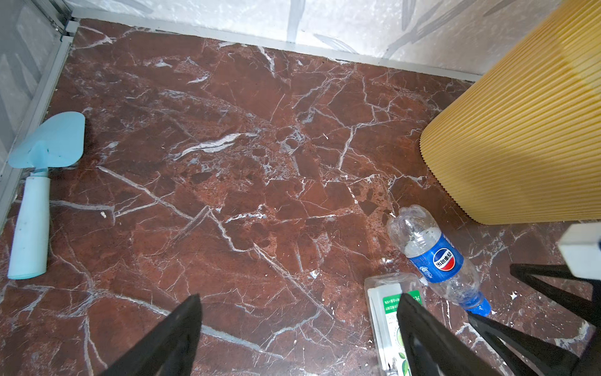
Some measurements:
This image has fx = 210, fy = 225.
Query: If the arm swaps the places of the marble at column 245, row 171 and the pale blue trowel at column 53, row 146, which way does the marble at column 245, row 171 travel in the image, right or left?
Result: left
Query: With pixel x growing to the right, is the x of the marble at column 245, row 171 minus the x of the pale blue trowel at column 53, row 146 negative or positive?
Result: positive
